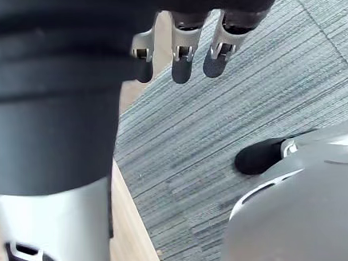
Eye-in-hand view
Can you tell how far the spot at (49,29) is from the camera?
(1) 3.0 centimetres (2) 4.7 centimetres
2
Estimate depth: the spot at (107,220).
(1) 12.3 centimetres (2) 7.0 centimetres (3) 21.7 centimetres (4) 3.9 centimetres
2
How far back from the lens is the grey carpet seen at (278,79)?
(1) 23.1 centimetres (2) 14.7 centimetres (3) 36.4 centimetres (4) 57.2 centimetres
4
